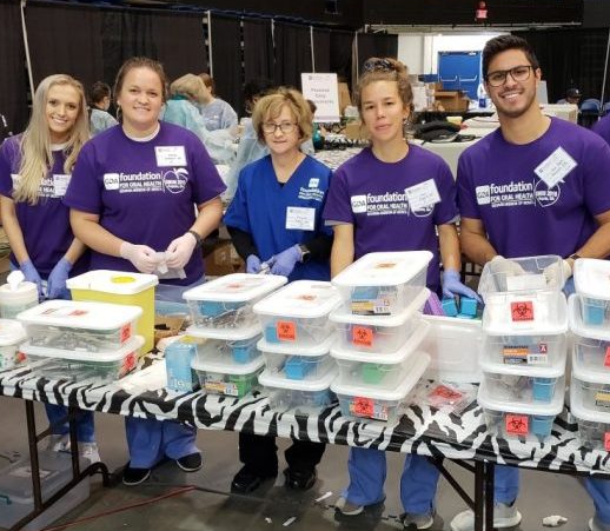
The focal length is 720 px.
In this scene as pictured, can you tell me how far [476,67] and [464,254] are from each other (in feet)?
37.3

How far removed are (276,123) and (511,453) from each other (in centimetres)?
123

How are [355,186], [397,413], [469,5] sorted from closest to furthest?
1. [397,413]
2. [355,186]
3. [469,5]

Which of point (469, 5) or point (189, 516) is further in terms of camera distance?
point (469, 5)

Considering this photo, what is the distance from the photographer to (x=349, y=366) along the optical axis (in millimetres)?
1756

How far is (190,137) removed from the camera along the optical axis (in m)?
2.49

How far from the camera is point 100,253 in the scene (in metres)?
2.48

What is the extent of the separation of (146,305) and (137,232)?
39 centimetres

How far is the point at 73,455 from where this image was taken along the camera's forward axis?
2534 millimetres

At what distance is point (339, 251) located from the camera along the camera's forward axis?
223 centimetres

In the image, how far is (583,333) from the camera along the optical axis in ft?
4.96

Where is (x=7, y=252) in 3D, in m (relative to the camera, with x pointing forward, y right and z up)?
(6.17, -2.52, 0.11)

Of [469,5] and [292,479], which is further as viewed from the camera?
[469,5]

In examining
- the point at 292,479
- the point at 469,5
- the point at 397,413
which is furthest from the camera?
the point at 469,5

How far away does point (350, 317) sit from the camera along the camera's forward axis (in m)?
1.69

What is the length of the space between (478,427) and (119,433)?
6.25 feet

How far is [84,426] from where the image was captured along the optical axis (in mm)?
2774

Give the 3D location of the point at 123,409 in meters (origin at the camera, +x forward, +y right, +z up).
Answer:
(1.88, -0.47, -0.37)

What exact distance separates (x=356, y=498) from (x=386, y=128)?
47.1 inches

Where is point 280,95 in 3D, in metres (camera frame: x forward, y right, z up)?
(2.29, -0.08, 0.54)

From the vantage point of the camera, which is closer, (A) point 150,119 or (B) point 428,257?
(B) point 428,257

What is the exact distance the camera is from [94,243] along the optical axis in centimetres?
240

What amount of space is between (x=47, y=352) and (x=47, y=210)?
767mm
